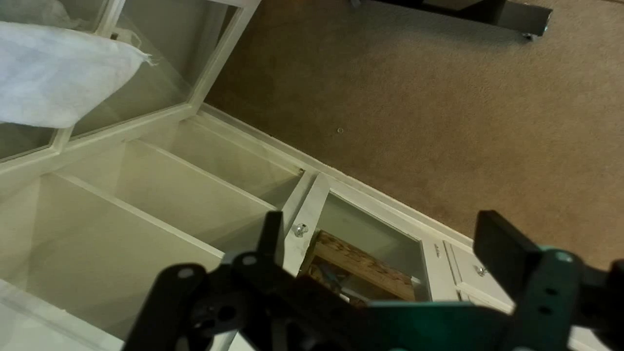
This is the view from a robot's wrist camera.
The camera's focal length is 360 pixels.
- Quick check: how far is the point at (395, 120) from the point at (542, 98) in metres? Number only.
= 0.49
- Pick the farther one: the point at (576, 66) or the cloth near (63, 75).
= point at (576, 66)
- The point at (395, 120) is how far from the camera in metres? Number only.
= 1.32
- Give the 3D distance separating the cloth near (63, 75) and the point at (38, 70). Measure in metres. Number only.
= 0.04
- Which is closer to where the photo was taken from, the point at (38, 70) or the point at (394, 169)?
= point at (38, 70)
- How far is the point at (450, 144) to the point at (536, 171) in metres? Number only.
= 0.32
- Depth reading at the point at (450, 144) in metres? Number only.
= 1.31
